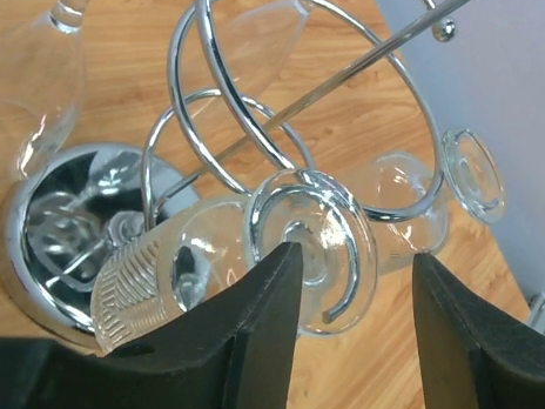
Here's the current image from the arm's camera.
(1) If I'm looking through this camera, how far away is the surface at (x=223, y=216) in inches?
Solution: 7.6 inches.
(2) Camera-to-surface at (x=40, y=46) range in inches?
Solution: 10.1 inches.
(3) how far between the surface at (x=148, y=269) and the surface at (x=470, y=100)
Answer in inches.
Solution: 27.9 inches.
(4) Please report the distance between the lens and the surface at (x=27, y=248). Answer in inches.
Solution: 13.1 inches.
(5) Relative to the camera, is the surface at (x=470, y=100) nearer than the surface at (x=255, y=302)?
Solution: Nope.
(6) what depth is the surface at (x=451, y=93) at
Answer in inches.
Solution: 31.5 inches.
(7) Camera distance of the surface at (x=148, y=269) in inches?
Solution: 8.2 inches.
